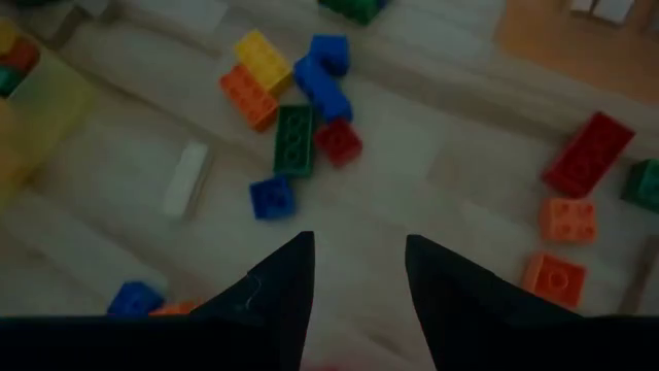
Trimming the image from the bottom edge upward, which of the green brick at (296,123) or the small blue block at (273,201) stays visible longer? the green brick
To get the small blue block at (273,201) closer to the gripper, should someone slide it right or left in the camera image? right
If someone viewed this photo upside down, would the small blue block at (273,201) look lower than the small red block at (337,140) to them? no
